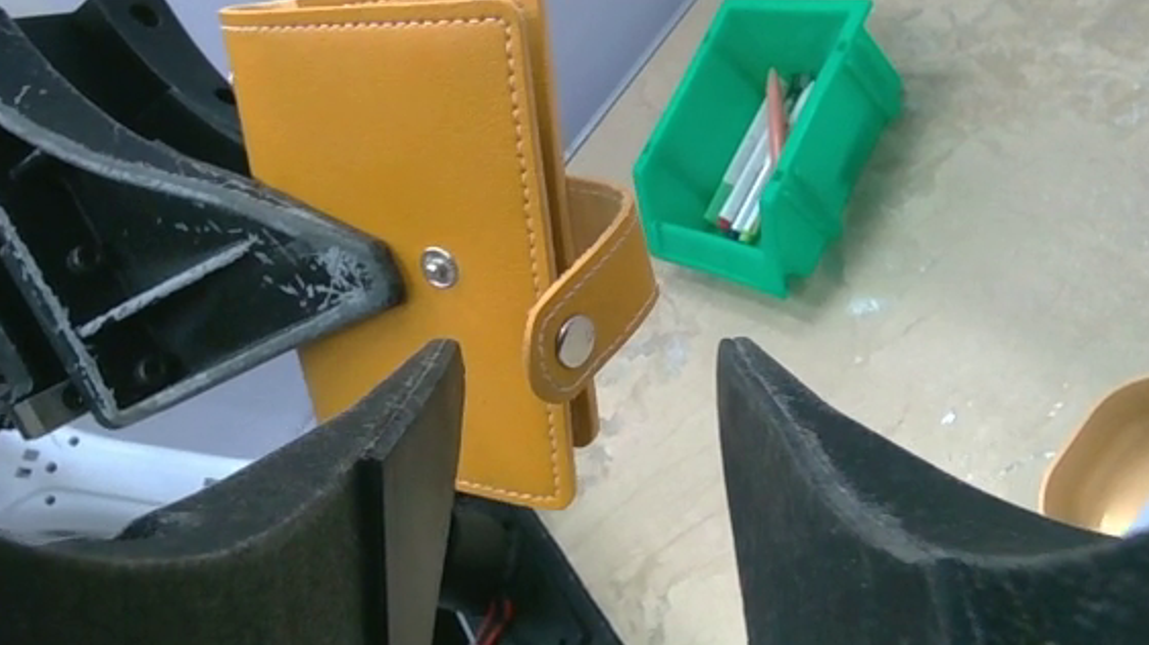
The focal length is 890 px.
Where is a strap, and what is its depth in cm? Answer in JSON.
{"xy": [590, 311], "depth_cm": 17.2}
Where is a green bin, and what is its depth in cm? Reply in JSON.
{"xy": [801, 35], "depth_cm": 58.0}
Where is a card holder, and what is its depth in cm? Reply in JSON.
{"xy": [392, 76], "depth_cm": 16.4}
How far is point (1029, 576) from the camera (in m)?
0.043
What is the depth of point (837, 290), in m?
0.544
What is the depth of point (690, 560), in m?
0.527
